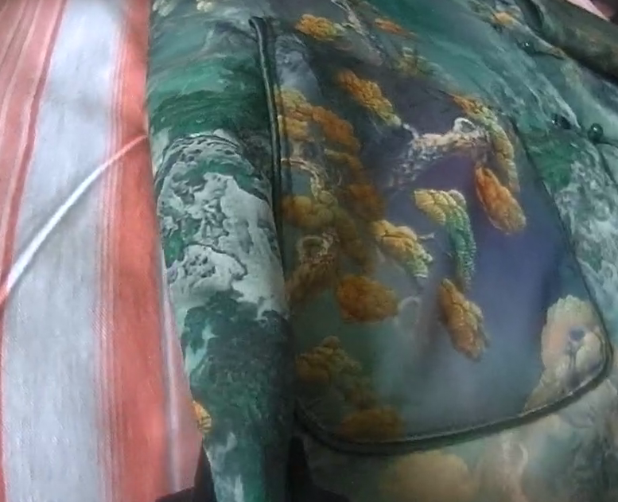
Prompt: Give me the range from the camera to the green jacket @ (412, 219). (Unit: cm)
Answer absent if you can't see it.
Response: 16.8cm

